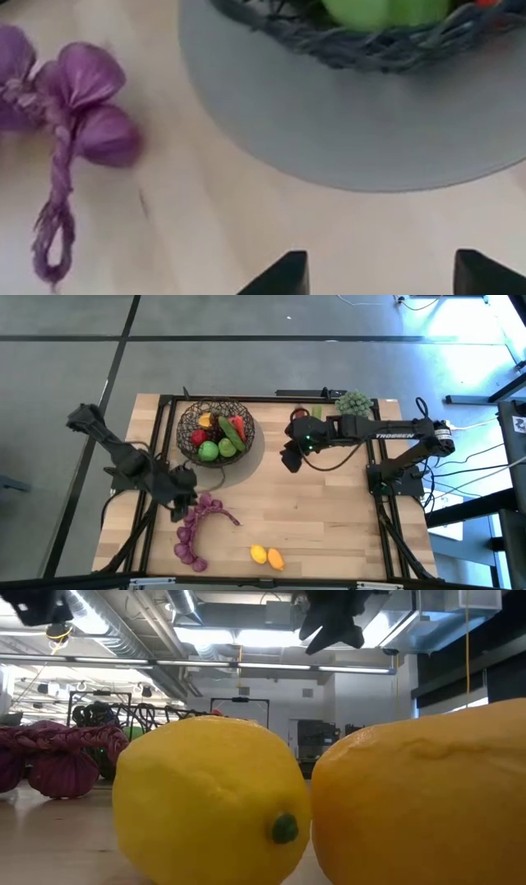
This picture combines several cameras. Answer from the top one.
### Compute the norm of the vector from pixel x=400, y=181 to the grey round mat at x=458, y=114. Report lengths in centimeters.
Looks like 6.1 cm.

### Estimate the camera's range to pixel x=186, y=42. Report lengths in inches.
The depth is 17.6 in.

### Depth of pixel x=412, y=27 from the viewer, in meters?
Maybe 0.254 m.

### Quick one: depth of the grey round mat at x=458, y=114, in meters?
Its depth is about 0.332 m.

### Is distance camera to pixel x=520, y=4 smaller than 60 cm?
yep

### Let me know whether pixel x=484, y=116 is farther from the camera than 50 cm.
nope

